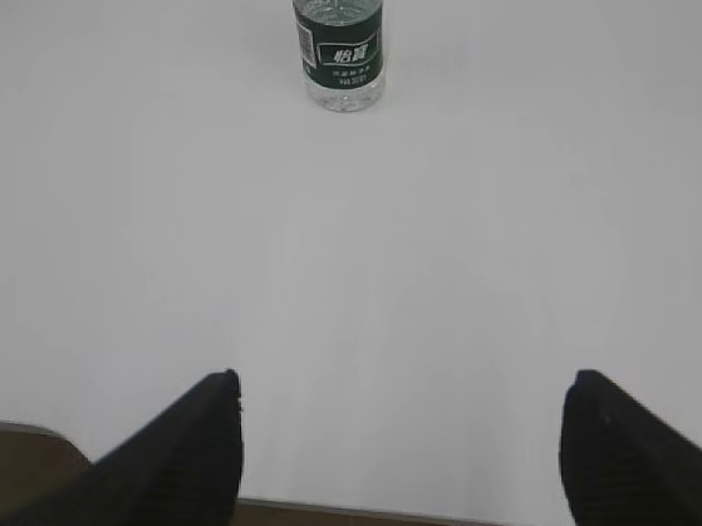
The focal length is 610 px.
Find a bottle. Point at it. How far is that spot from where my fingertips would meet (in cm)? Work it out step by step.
Where the fingertips would meet: pixel (398, 392), depth ≈ 12.1 cm
Bottle: pixel (339, 16), depth ≈ 38.9 cm
Forward = object depth − fingertip depth = 38.9 − 12.1 = 26.8 cm
Right of the fingertips ≈ -4.0 cm
Down from the fingertips ≈ -18.0 cm
Straight-line distance = √(forward² + right² + down²) = √(26.8² + (-4.0)² + (-18.0)²) = 32.5 cm
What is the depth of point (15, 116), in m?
0.44
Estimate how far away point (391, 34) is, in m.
0.51
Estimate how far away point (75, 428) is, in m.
0.33
